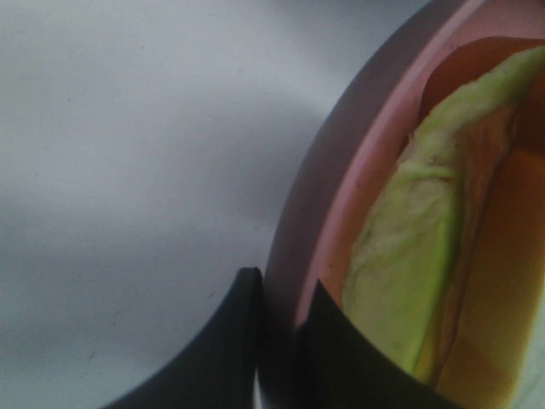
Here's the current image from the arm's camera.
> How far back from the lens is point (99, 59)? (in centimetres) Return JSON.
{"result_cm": 22.9}
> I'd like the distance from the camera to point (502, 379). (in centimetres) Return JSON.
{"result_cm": 11.0}
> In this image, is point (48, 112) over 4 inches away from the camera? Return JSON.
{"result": true}
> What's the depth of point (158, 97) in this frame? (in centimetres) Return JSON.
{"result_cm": 25.1}
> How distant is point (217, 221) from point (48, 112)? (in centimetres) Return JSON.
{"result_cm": 12.1}
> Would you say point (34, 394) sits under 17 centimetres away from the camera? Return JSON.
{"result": false}
